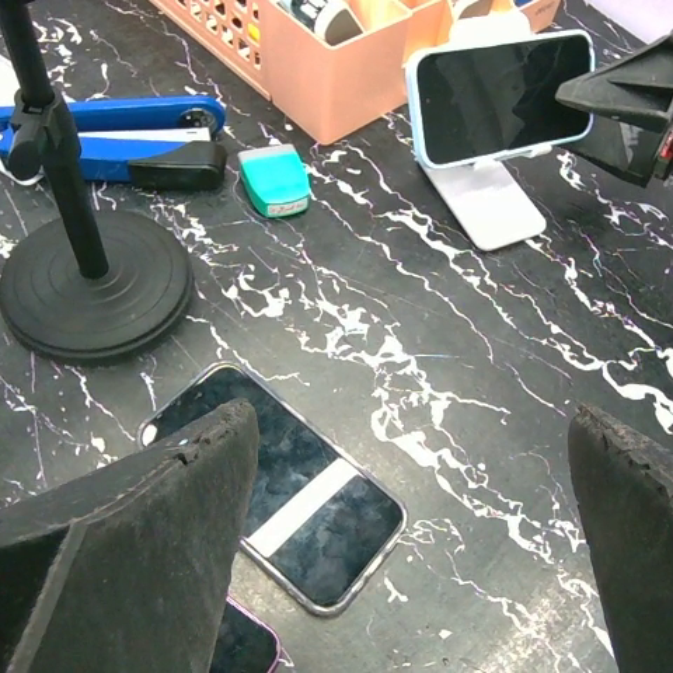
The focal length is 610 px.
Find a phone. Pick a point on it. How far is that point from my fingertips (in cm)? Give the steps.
Where the fingertips would meet: at (411, 414), depth ≈ 14.9 cm
Phone: at (487, 112), depth ≈ 41.3 cm
Ahead = object depth - fingertip depth = 41.3 - 14.9 = 26.4 cm
Right of the fingertips ≈ 4.8 cm
Down from the fingertips ≈ -17.4 cm
Distance = √(ahead² + right² + down²) = √(26.4² + 4.8² + (-17.4)²) = 32.0 cm
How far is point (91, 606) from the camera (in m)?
0.07
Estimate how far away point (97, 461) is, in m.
0.33
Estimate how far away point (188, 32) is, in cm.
52.6
